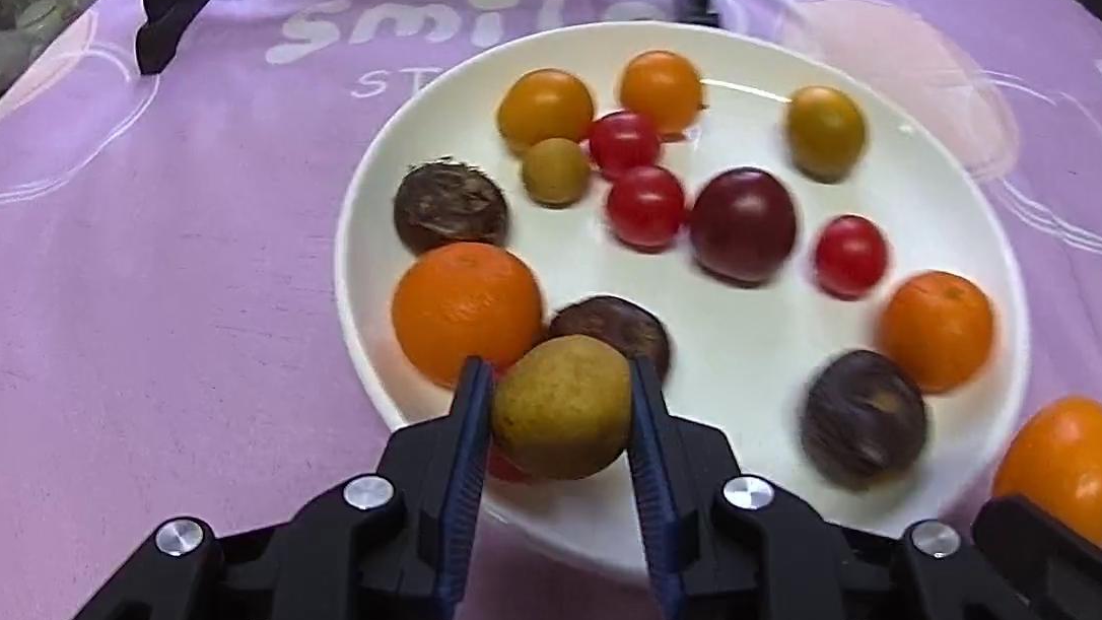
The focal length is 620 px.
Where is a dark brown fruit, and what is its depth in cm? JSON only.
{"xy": [442, 202], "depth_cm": 21.7}
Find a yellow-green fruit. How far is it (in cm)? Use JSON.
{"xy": [561, 413], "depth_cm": 11.0}
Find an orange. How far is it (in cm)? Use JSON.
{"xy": [465, 298], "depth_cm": 17.1}
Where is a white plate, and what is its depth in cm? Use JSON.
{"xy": [747, 349], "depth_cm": 20.8}
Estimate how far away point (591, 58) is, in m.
0.292
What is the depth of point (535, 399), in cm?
11.2
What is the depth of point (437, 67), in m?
0.311
